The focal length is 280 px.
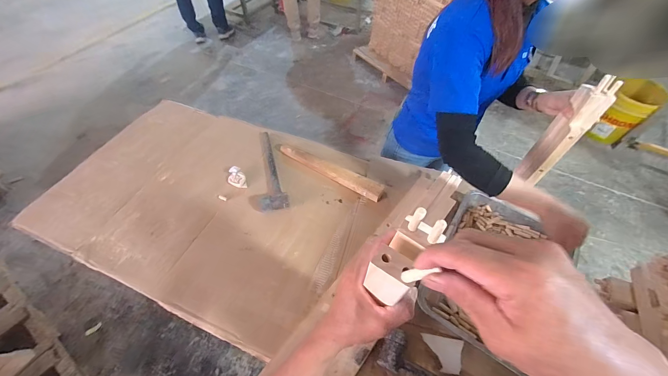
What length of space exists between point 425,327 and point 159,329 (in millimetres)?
1319

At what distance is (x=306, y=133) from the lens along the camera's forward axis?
208.3 cm

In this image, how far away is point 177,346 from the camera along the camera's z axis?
1.32 meters

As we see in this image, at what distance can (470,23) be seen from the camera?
0.60m

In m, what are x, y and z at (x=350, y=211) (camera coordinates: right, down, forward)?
(0.047, 0.068, 0.814)

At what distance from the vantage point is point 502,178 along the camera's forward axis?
601mm

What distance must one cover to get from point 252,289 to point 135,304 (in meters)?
1.15

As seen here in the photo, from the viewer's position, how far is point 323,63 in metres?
2.50

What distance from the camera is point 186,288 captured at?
69.2cm

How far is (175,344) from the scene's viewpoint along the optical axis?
4.361ft

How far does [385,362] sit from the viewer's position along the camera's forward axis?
0.58 metres

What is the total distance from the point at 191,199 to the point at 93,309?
1.14 m

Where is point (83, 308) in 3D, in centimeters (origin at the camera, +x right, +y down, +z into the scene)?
(-126.1, 60.8, 142.1)

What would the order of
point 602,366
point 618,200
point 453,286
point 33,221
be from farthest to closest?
point 618,200, point 33,221, point 453,286, point 602,366

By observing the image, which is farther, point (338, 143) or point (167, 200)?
point (338, 143)

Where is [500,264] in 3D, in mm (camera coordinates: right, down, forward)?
(109, 51, 186)

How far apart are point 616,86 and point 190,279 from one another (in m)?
1.02

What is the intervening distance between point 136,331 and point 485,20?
1.80 m

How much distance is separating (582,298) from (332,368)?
51.5 cm

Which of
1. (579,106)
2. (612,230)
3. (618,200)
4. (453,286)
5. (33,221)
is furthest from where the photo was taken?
(618,200)

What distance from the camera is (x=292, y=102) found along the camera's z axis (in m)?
2.26

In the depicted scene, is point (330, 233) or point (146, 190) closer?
point (330, 233)

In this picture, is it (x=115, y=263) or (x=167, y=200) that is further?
(x=167, y=200)
